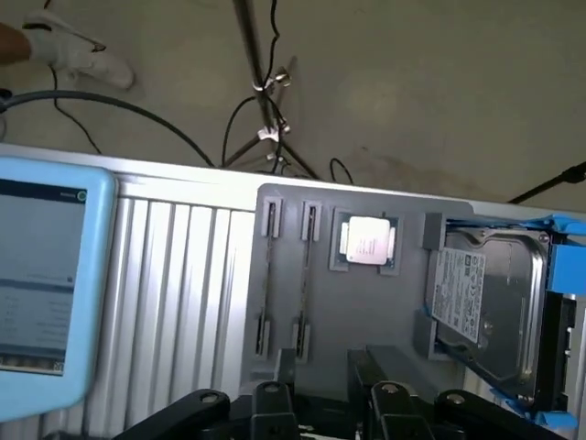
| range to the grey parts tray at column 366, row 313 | 343 millimetres |
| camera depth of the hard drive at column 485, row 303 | 240 millimetres |
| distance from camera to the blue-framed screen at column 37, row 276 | 314 millimetres |
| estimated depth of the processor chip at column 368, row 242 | 329 millimetres |
